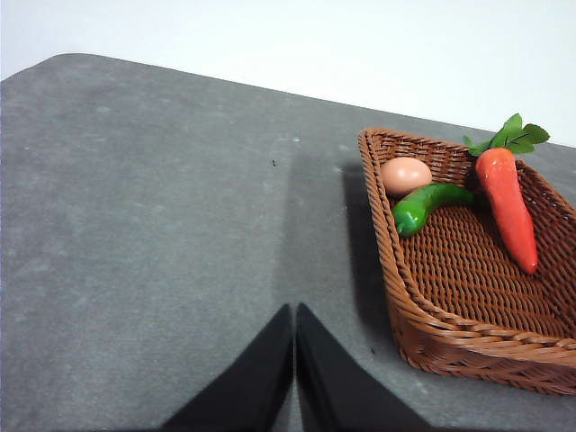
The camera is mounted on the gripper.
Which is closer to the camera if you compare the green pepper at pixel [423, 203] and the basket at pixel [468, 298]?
The basket
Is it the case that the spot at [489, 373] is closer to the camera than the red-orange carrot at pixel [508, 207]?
Yes
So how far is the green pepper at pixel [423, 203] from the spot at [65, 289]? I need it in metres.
Approx. 0.293 m
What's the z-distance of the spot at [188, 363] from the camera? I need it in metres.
Approx. 0.238 m
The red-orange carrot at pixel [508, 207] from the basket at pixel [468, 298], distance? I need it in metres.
Approx. 0.121 m
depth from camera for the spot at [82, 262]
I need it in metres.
Approx. 0.286 m
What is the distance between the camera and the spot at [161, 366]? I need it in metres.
Approx. 0.233 m
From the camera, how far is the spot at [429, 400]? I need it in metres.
Approx. 0.250 m
